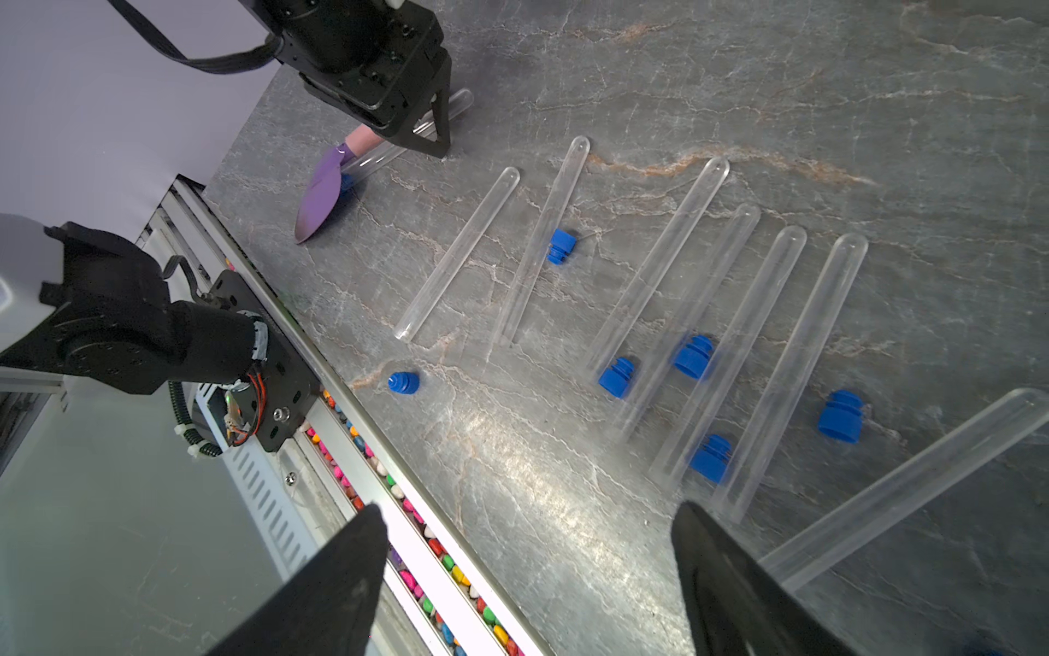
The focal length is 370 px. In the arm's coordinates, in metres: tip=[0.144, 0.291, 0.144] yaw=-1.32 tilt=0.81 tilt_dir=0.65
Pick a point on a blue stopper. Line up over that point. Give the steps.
Blue stopper: pixel (843, 413)
Going straight down, the gripper lands at: (614, 473)
Gap right in the picture: about 0.109 m
Gap up in the picture: about 0.031 m
Picture right, in the arm's axes = (cos(yaw), sin(yaw)) = (cos(-1.32), sin(-1.32)) = (0.248, -0.969)
Picture up, in the arm's axes = (-sin(yaw), cos(yaw)) = (0.969, 0.248)
Move = gap right * picture right + gap up * picture up = 0.109 * (0.248, -0.969) + 0.031 * (0.969, 0.248) = (0.057, -0.098) m
Target = tip + move = (0.144, 0.291) + (0.057, -0.098) = (0.201, 0.193) m
Length of the move = sqrt(0.057^2 + (-0.098)^2) = 0.113 m
Already lined up (within 0.02 m)? 0.113 >= 0.02, so no
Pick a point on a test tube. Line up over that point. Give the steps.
Test tube: pixel (697, 415)
Going straight down, the gripper lands at: (614, 473)
Gap right in the picture: about 0.047 m
Gap up in the picture: about 0.030 m
Picture right, in the arm's axes = (cos(yaw), sin(yaw)) = (cos(-1.32), sin(-1.32)) = (0.248, -0.969)
Picture up, in the arm's axes = (-sin(yaw), cos(yaw)) = (0.969, 0.248)
Move = gap right * picture right + gap up * picture up = 0.047 * (0.248, -0.969) + 0.030 * (0.969, 0.248) = (0.041, -0.038) m
Target = tip + move = (0.144, 0.291) + (0.041, -0.038) = (0.185, 0.253) m
Length of the move = sqrt(0.041^2 + (-0.038)^2) = 0.056 m
Already lined up (within 0.02 m)? 0.056 >= 0.02, so no
